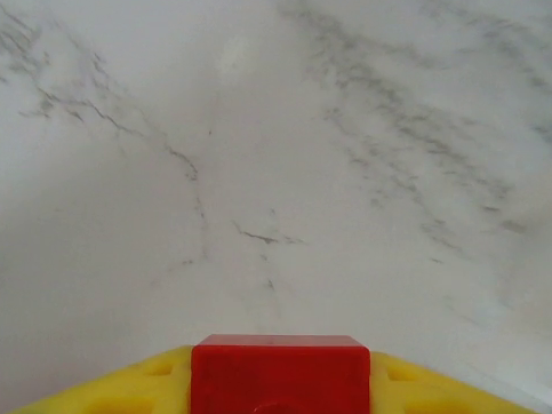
Distance of the small red lego located at (279, 409) from the lens (millimetres)? Just the number. 69
How far does the point at (175, 399) lie from the point of view of this shot (millimetres)? Just the number. 70
Which sits closer to the camera, the point at (113, 72) or the point at (511, 374), in this frame? point at (511, 374)
What's the depth to the point at (183, 216) (millimetres)? Just the number. 168
